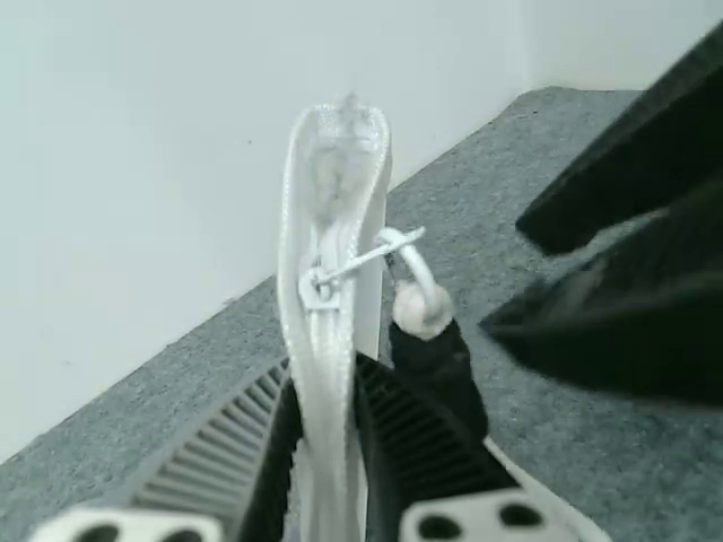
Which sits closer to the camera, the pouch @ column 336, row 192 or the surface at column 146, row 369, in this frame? pouch @ column 336, row 192
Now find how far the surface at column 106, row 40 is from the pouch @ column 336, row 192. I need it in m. 0.352
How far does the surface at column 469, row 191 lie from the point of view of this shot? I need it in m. 0.472
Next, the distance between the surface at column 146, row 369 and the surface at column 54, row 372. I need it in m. 0.075
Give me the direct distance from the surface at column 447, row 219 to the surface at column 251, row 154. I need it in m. 0.198
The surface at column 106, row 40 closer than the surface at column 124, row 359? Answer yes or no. yes
